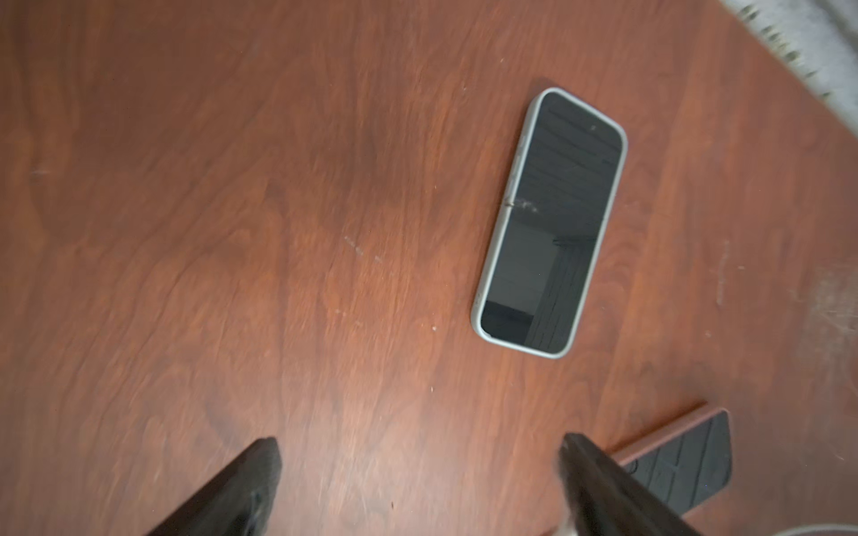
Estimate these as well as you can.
**How far off is the phone at (x=573, y=146) from whoever took this picture in cm? No need to be exact. Tell me briefly.**
Close to 20 cm.

**Quick one: lateral offset from the jaws to the phone at (x=573, y=146) in cm? No need to be exact. Tell me briefly.**
Around 10 cm right.

**How far is the phone at (x=573, y=146) displaced vertically from the end effector's aim, in the end effector frame in cm? No need to be exact. Tell me briefly.**
Jog 7 cm up.

